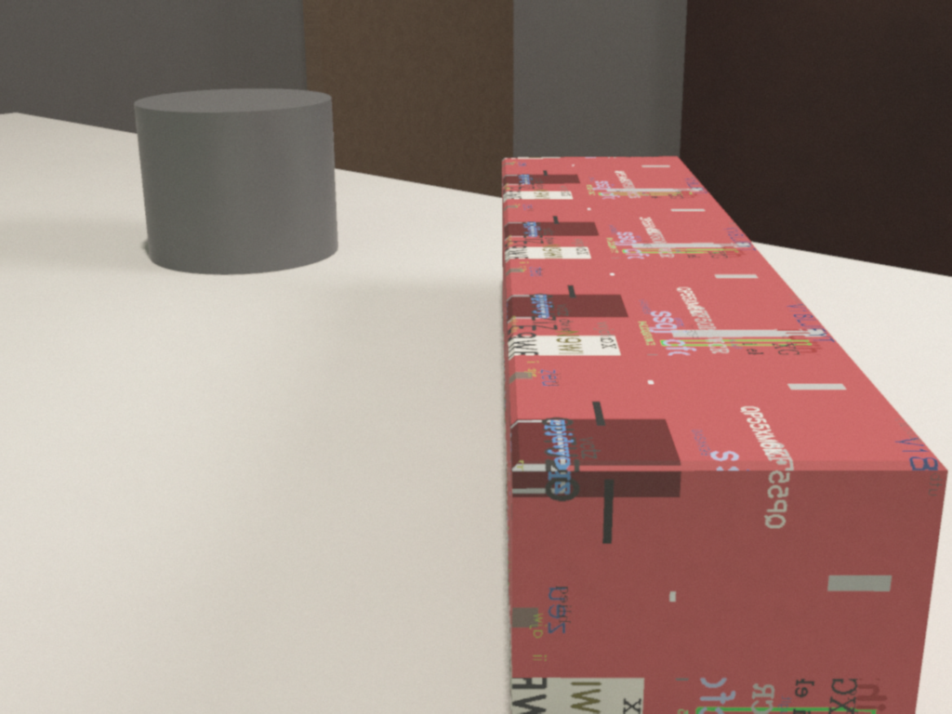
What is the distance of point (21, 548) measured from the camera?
18.5 centimetres

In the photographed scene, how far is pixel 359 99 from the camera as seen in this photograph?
2.266 m

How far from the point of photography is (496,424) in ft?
0.760

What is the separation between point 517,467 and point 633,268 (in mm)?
83

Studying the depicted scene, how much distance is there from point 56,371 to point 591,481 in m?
0.172

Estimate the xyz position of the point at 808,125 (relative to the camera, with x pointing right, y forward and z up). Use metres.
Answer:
(0.691, 2.458, 0.482)

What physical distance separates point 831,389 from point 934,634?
0.040 m

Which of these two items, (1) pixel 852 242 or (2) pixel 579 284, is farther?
(1) pixel 852 242

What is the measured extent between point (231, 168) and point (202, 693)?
0.206m

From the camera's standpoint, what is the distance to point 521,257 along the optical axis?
0.210 metres

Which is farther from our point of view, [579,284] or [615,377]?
[579,284]

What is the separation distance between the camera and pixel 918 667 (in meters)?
0.134

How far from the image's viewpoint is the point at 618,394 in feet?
0.478

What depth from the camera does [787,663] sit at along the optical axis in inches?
5.28

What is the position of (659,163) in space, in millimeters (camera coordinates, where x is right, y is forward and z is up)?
(47, 300, 49)

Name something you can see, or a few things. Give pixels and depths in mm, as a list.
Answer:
- box (694,467): 127 mm

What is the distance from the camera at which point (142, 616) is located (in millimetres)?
166
